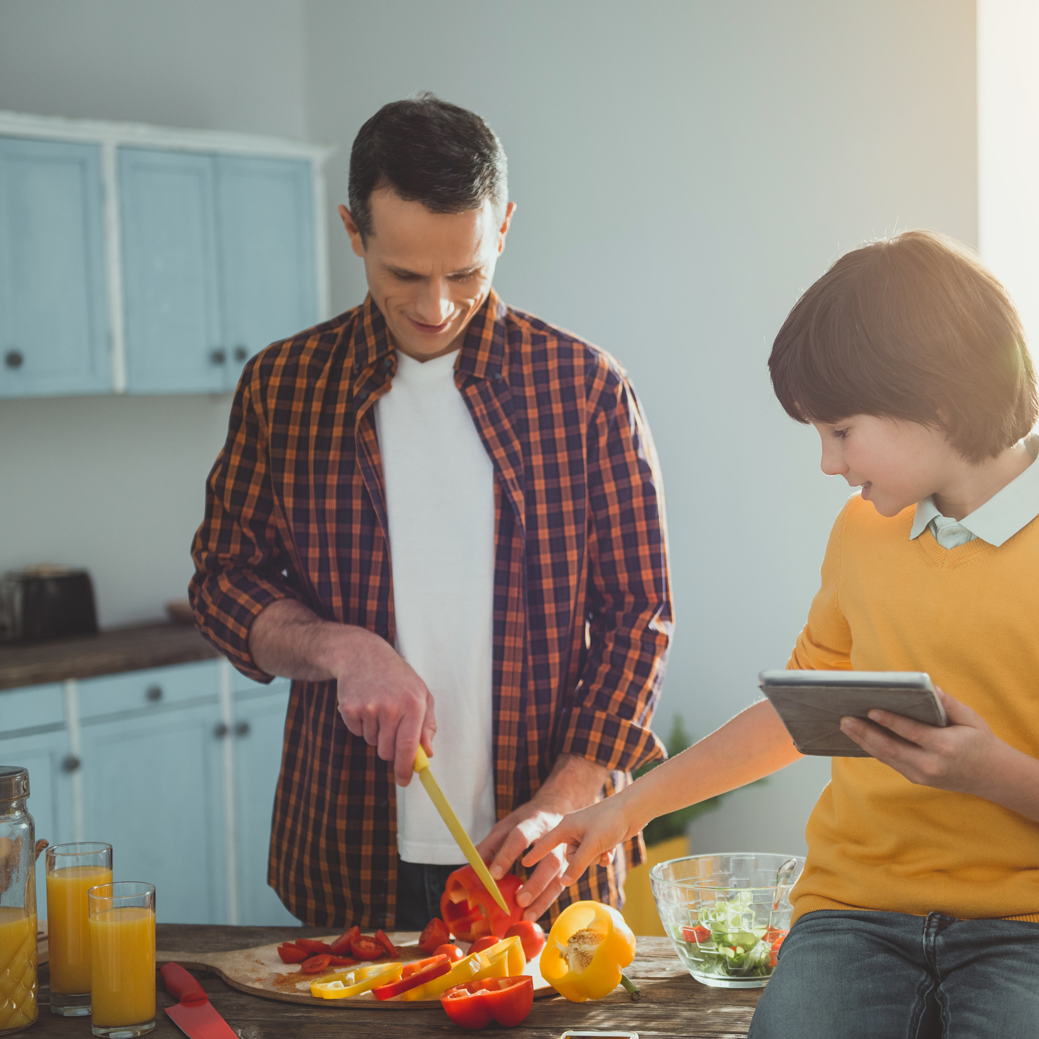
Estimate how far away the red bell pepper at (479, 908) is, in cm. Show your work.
Endpoints: (440, 910), (524, 911)
Real size ≈ 9.8 cm
Apparent size = sqrt((524 - 440)^2 + (911 - 910)^2) = 84 px
Focal length ≈ 1270 px
Distance from the camera = focal length * real size / apparent size = 1270 * 9.8 / 84 = 148.2 cm
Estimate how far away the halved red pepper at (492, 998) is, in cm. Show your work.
Endpoints: (441, 1004), (533, 997)
Real size ≈ 9.1 cm
Apparent size = sqrt((533 - 441)^2 + (1004 - 997)^2) = 92 px
Distance from the camera = focal length * real size / apparent size = 1270 * 9.1 / 92 = 125.6 cm
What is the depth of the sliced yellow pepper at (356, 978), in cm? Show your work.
Endpoints: (311, 993), (402, 968)
Real size ≈ 10.2 cm
Apparent size = sqrt((402 - 311)^2 + (993 - 968)^2) = 94 px
Distance from the camera = focal length * real size / apparent size = 1270 * 10.2 / 94 = 137.8 cm
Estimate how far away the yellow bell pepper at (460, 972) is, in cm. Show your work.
Endpoints: (397, 998), (521, 943)
Real size ≈ 14.2 cm
Apparent size = sqrt((521 - 397)^2 + (998 - 943)^2) = 136 px
Distance from the camera = focal length * real size / apparent size = 1270 * 14.2 / 136 = 132.6 cm
